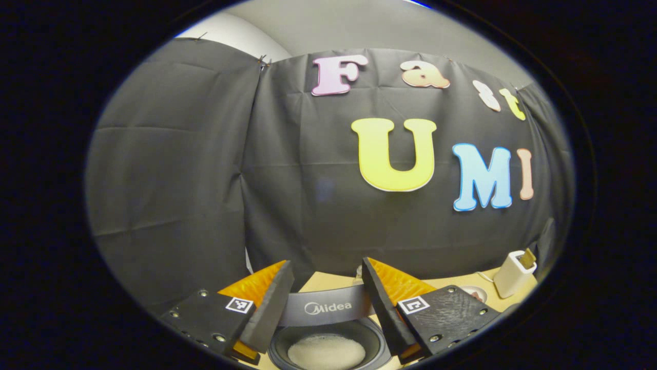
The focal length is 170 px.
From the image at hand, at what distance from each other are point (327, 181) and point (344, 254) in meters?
0.368

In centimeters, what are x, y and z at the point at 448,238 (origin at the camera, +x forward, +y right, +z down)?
(54.8, 52.8, 26.3)

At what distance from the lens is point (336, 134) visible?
66.1 cm

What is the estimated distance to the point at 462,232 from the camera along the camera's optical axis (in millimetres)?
525

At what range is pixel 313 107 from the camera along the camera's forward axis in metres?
0.696

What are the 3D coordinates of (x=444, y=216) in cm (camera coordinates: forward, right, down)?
(55.4, 48.8, 14.4)

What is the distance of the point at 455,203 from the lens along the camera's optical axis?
537mm

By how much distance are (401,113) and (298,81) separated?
1.914 ft

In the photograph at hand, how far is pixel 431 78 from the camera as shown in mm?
537

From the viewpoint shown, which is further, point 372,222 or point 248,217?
point 248,217

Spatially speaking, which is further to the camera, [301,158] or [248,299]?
[301,158]

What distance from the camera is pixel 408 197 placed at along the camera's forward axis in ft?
1.920

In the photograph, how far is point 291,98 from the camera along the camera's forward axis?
0.729 m

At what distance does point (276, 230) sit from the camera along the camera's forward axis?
0.713m

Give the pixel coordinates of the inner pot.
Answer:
(326, 349)

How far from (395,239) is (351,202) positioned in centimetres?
26.2

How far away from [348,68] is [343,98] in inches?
9.84

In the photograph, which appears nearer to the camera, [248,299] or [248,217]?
[248,299]
